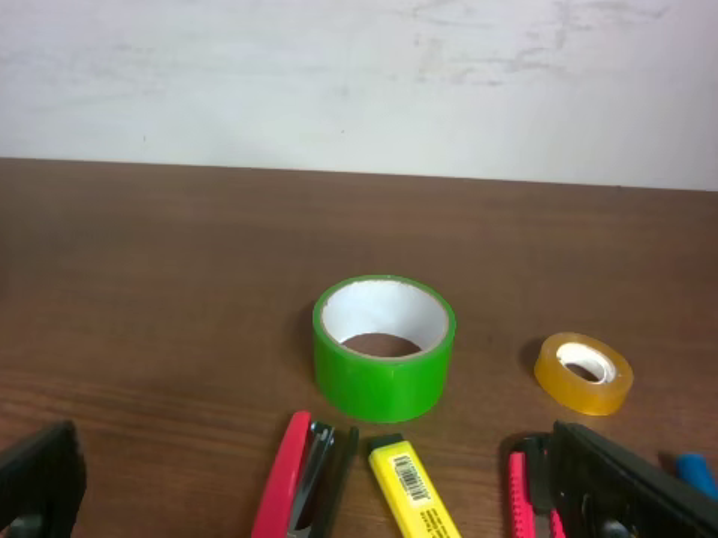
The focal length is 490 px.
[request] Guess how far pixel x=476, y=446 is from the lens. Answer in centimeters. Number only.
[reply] 28.9
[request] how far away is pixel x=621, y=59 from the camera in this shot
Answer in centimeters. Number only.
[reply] 53.3
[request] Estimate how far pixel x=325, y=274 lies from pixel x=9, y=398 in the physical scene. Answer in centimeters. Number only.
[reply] 25.3
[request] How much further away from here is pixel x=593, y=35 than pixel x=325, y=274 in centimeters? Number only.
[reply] 9.0
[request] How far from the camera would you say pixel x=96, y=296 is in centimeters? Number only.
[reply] 39.2
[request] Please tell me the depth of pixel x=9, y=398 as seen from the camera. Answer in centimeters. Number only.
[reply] 29.9
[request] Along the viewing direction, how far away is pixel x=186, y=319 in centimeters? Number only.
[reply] 37.3
